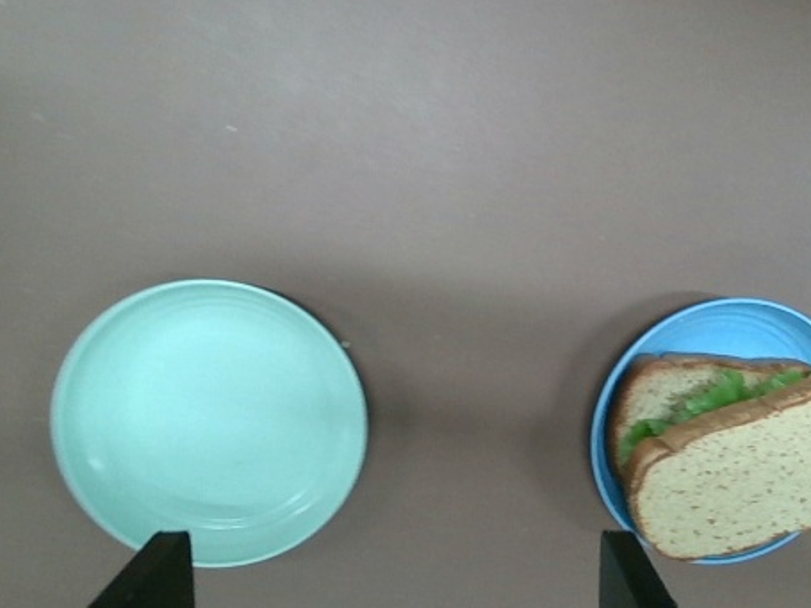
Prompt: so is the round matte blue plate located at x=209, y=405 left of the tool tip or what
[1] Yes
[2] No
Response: 1

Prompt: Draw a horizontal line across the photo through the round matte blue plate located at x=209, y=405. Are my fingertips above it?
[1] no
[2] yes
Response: 1

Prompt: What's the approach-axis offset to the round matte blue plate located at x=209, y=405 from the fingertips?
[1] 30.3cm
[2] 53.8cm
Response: 1

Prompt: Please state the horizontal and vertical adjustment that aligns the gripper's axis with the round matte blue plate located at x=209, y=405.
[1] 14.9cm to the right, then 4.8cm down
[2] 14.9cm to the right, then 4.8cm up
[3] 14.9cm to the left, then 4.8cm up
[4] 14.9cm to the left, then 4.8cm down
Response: 4

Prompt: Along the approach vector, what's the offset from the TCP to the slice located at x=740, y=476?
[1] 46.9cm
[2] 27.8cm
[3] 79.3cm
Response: 2

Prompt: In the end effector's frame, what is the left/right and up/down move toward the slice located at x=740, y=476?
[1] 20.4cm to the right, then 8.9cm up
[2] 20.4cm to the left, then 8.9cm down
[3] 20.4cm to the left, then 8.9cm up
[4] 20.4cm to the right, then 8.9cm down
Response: 4

